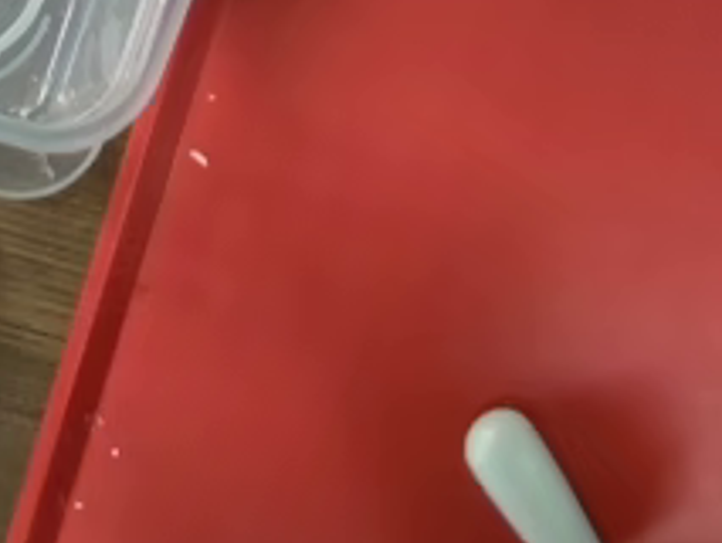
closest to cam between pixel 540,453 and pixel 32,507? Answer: pixel 32,507
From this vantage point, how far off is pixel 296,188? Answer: around 12.0 in
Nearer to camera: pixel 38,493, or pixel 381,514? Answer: pixel 38,493
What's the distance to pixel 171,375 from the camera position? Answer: around 11.6 in
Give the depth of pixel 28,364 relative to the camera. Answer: around 11.2 in
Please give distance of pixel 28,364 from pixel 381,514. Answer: around 4.3 in
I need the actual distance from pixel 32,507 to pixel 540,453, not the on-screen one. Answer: around 5.8 in
